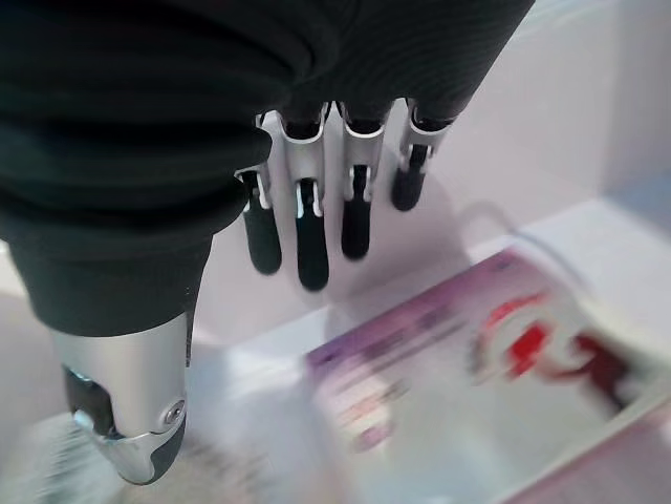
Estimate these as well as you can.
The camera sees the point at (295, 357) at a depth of 0.172 m.
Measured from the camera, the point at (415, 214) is 0.164 m away.
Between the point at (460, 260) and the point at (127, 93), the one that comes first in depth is the point at (127, 93).
